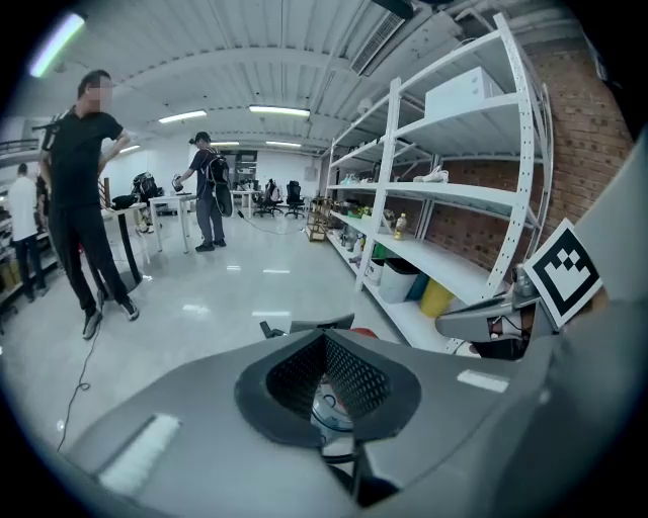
The actual distance between point 205,167 and point 296,266 is close to 167.4 centimeters.
The actual distance between point 395,290 and point 387,276 is close to 11.4 centimeters.
The actual distance between point 186,304 and point 233,303 is close to 38.9 centimeters.
